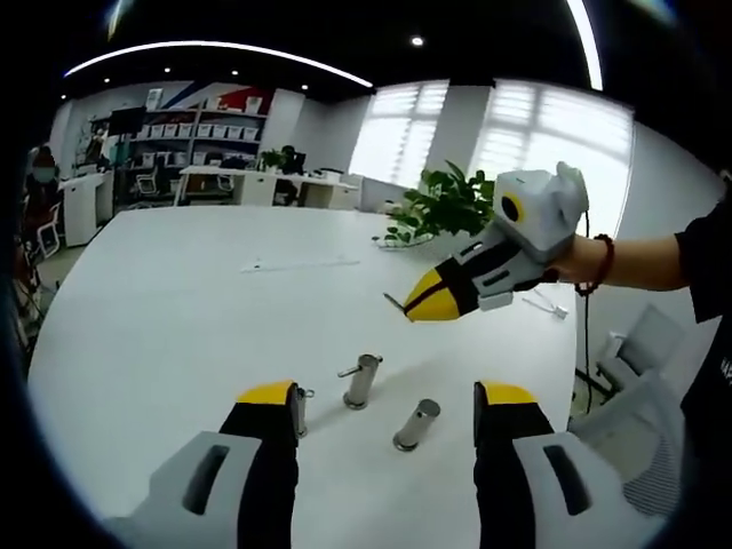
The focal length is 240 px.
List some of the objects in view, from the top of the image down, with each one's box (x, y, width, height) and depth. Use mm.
1. white storage box: [197, 124, 15, 13], 3110 mm
2. white storage box: [228, 126, 14, 14], 3563 mm
3. green potted plant: [261, 150, 23, 23], 2881 mm
4. green potted plant: [383, 161, 111, 86], 780 mm
5. white desk: [174, 166, 185, 43], 2459 mm
6. metal cylinder: [339, 355, 44, 54], 210 mm
7. metal cylinder: [392, 399, 48, 53], 185 mm

